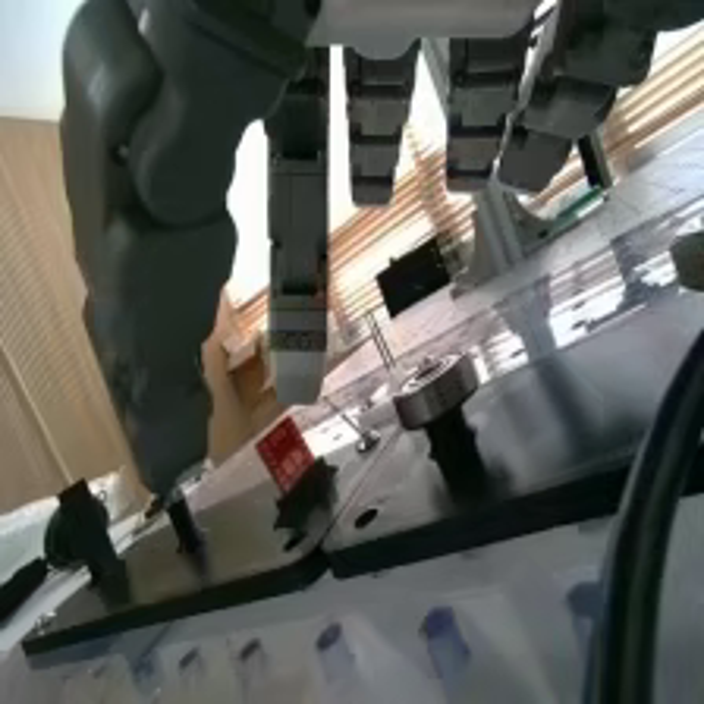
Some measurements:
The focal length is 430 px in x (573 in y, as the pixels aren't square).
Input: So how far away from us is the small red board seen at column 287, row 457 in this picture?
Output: The small red board seen at column 287, row 457 sits about 0.153 meters away.
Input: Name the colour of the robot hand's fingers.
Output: Dark grey, with a lighter fingertip
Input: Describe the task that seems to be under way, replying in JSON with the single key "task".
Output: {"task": "a robot hand reaching towards small parts on a dark tabletop fixture, perhaps to pick up or place one"}
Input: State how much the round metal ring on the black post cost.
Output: The photo can't show what the ring cost, so I can't tell.
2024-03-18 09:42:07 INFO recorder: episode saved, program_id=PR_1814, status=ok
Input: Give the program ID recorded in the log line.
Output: The program ID in the log line is PR_1814.
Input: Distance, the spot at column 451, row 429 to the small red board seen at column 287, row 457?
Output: Close to 0.063 meters.
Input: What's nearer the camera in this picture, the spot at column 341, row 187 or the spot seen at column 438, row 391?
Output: The spot seen at column 438, row 391 is closest.
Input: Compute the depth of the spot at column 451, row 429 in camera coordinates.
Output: Depth: 0.117 meters.
